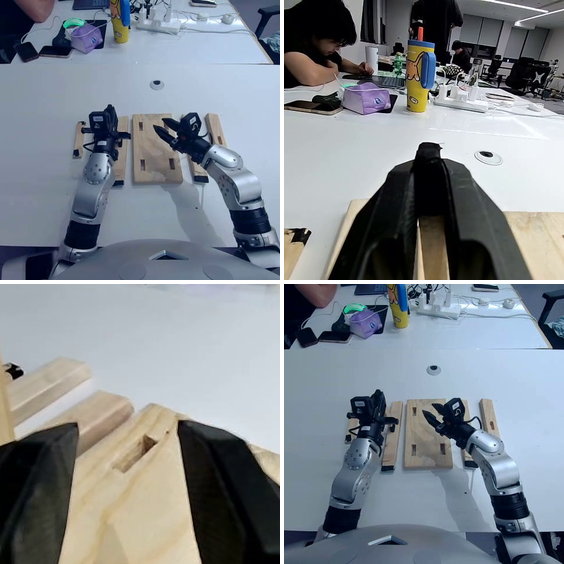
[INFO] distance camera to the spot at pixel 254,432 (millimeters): 232
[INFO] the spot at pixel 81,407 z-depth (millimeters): 240
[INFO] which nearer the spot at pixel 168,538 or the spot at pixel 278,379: spot at pixel 168,538
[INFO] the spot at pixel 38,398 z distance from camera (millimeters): 259
